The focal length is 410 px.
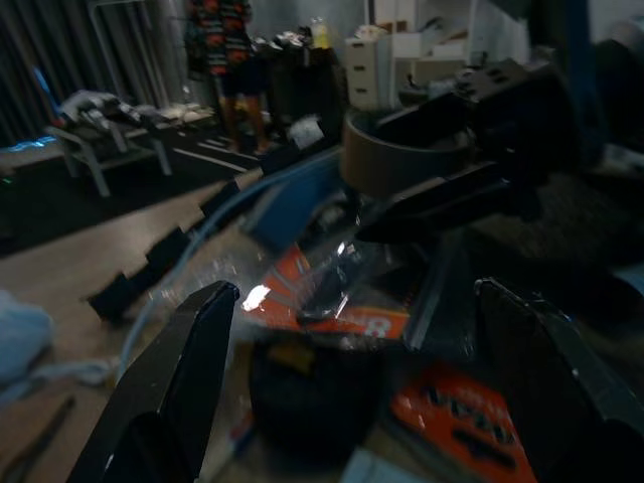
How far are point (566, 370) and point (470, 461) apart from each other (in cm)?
13.7

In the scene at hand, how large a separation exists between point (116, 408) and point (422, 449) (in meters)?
0.165

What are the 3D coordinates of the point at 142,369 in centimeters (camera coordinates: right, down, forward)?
(-3.2, 2.3, 7.1)

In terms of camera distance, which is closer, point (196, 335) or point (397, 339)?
point (196, 335)

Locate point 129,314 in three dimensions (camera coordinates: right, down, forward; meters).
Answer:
(-0.160, 0.062, 0.335)

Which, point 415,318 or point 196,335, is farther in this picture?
point 415,318

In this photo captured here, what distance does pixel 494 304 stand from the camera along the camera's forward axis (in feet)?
0.326

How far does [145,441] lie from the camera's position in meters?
0.065

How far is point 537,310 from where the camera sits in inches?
3.22

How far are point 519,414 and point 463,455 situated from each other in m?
0.119

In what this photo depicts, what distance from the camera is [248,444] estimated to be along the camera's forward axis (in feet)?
0.699

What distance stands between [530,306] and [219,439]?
0.617 ft

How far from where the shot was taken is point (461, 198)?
19.4 cm

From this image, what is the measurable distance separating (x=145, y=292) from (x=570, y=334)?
31.3 centimetres

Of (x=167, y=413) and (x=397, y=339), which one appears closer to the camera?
(x=167, y=413)

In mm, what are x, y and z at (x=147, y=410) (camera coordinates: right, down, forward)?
(-28, 27, 64)

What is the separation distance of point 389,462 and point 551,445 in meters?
0.133

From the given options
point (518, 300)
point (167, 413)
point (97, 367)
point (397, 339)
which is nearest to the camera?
point (167, 413)

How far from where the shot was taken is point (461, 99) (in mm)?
213

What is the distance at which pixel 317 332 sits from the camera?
0.208 m

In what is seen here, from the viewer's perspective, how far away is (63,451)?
0.228m

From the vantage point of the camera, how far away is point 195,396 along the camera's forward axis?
76 mm

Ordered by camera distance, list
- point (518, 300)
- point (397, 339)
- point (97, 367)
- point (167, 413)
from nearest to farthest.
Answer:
1. point (167, 413)
2. point (518, 300)
3. point (397, 339)
4. point (97, 367)
